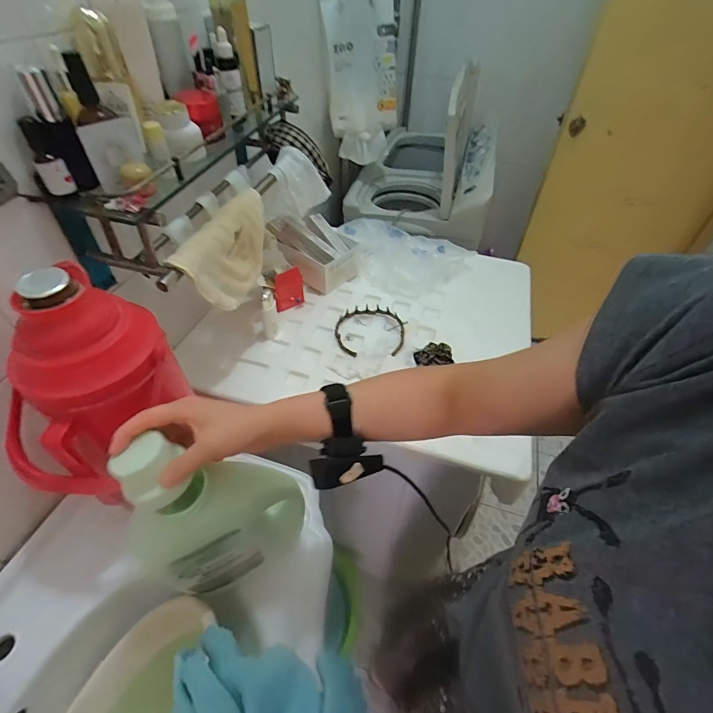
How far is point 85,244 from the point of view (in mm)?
531

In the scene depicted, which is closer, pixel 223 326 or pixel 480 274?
pixel 223 326

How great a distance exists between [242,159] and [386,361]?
21.70 inches

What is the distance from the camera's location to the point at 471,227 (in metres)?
1.165

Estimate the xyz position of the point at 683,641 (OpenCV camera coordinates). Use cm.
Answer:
(14.3, 12.5, 17.1)

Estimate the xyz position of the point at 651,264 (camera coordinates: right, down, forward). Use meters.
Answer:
(0.192, -0.060, 0.255)

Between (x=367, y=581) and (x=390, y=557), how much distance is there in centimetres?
11.1

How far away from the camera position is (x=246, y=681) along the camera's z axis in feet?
0.905

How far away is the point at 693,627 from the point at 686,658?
1.4 cm

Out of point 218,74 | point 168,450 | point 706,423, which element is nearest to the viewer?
point 706,423

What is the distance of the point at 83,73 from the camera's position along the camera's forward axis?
423 mm

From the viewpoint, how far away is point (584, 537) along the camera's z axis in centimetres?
22.2

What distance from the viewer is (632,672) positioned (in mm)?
185

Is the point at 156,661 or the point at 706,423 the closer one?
the point at 706,423

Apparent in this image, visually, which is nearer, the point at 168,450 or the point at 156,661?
the point at 168,450

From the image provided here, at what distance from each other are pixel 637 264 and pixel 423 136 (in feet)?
5.902

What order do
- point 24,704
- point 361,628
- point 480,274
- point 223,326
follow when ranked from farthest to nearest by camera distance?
point 361,628 → point 480,274 → point 223,326 → point 24,704

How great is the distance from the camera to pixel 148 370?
43.2cm

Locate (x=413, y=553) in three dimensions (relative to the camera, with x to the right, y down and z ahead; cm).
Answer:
(17.8, 61.5, 122.2)

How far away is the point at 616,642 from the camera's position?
0.194 meters

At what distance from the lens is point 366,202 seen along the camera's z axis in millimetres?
1279

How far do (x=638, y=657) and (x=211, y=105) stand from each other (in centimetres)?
72.9

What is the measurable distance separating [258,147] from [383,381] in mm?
687
